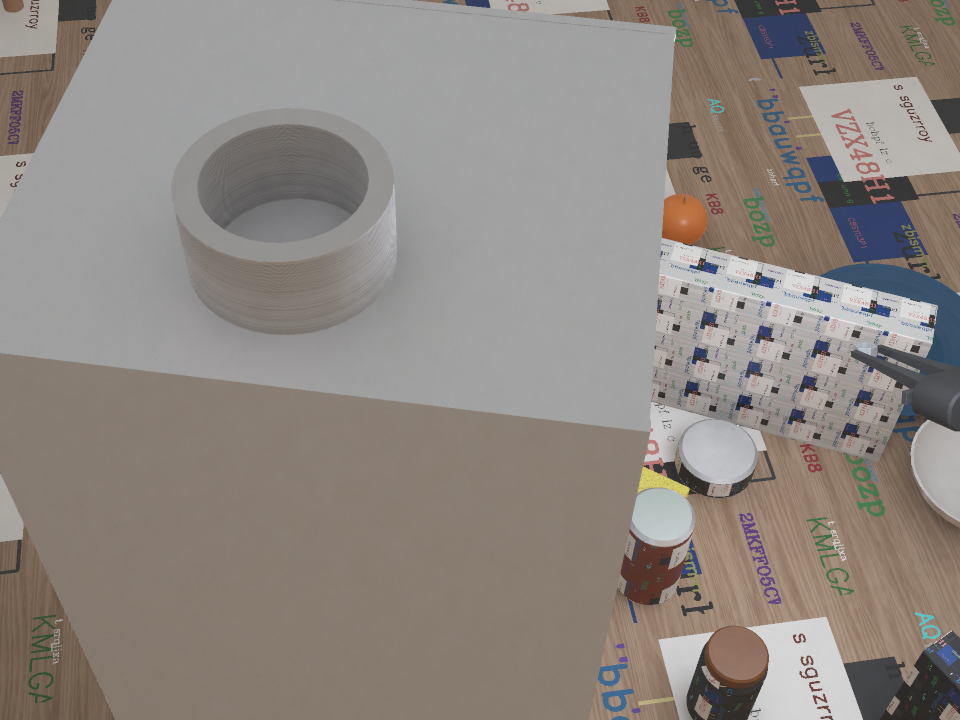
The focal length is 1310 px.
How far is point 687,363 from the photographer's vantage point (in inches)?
55.53

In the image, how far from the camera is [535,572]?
0.67 meters

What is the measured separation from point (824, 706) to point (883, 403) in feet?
1.04

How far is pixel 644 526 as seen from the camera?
123.4 centimetres

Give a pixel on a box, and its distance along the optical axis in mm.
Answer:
[781,349], 1348 mm

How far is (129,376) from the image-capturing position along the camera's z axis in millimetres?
581

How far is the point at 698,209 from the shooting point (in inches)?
62.80

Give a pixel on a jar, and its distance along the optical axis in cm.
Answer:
(728,675), 115.2 cm

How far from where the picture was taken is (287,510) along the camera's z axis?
65.2 cm

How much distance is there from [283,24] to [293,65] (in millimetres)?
37

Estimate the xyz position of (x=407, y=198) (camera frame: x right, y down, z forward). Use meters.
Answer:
(-0.036, -0.080, 0.648)

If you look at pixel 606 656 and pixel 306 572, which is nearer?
pixel 306 572

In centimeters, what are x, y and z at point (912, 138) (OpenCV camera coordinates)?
(58.2, -29.8, 176.9)

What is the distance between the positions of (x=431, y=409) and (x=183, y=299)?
129 mm

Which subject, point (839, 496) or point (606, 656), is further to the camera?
point (839, 496)

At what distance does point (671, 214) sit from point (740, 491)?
0.37m

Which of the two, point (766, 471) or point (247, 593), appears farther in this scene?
point (766, 471)

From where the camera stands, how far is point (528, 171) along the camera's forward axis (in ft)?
2.17

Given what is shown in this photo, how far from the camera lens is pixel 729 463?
54.61 inches
